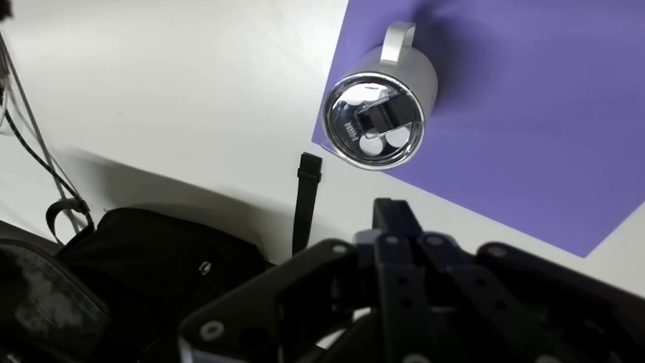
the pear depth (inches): not found
camera depth of the surface at (488, 92) (inches): 14.2
depth at the surface at (538, 93) (inches): 13.6
lid visible: yes
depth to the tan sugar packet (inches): not in frame
